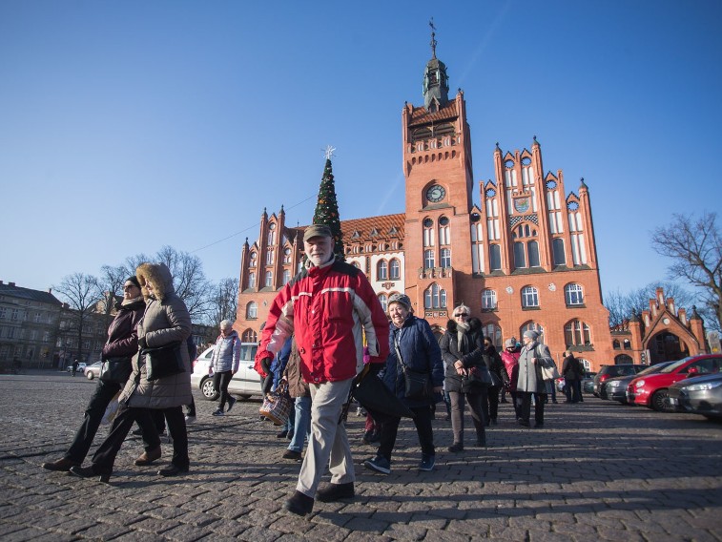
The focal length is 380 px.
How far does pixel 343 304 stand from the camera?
2890 mm

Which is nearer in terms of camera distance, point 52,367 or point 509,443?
point 509,443

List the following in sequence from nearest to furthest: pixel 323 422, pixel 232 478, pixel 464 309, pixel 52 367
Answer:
pixel 323 422 < pixel 232 478 < pixel 464 309 < pixel 52 367

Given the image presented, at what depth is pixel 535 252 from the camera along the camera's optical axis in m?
33.0

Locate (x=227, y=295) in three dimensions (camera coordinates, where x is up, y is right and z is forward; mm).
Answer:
(-3582, -19637, 56555)

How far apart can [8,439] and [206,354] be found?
24.4 feet

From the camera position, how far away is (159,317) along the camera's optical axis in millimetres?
3589

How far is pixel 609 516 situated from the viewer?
2557 mm

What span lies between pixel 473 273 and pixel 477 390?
30.0 metres

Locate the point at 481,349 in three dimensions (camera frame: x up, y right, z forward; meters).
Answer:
(-1.05, 1.60, 5.13)

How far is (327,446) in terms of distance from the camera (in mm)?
2681

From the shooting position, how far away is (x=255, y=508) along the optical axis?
266 cm

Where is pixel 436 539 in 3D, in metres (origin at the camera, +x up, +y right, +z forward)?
(-1.52, 0.43, 2.19)

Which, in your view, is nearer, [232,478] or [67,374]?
[232,478]

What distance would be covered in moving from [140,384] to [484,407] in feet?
19.3

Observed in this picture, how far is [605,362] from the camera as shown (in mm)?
28940

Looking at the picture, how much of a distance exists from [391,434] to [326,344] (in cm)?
151

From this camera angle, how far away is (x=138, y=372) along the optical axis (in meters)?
3.51

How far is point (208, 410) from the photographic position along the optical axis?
343 inches

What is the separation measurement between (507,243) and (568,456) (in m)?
31.0

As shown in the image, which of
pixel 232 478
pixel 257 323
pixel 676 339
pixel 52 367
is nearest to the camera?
pixel 232 478

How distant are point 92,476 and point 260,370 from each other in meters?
1.68

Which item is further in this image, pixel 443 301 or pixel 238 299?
pixel 238 299
